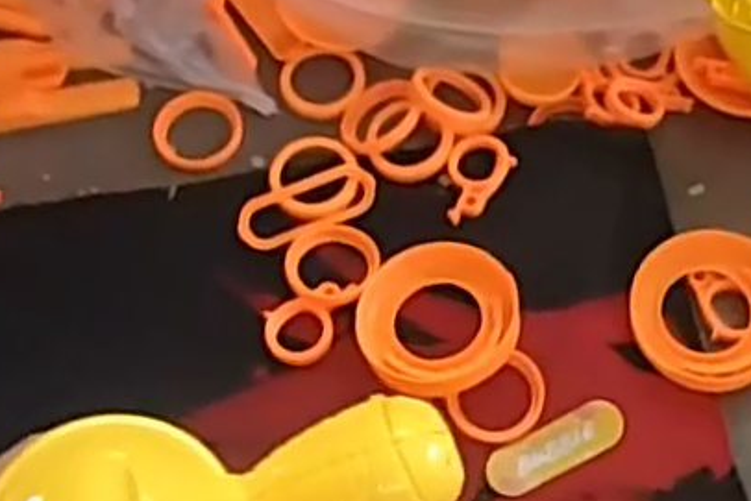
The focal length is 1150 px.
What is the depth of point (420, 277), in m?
0.41
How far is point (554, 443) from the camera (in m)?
0.40
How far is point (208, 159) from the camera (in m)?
0.46
